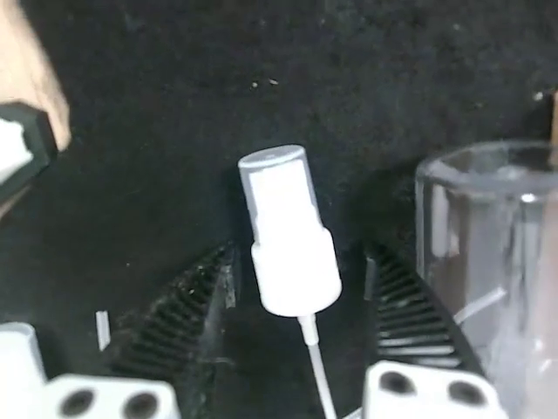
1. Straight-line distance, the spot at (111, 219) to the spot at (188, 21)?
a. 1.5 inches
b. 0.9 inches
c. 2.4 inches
c. 2.4 inches
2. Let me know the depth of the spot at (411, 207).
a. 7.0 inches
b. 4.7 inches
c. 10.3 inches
b. 4.7 inches
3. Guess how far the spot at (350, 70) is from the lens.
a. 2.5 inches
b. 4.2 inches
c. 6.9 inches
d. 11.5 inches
b. 4.2 inches
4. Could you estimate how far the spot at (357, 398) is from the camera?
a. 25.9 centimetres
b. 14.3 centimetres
b. 14.3 centimetres
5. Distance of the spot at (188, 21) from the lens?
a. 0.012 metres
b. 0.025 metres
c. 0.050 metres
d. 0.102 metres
d. 0.102 metres
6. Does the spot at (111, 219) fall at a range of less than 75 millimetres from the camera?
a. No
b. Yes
a. No
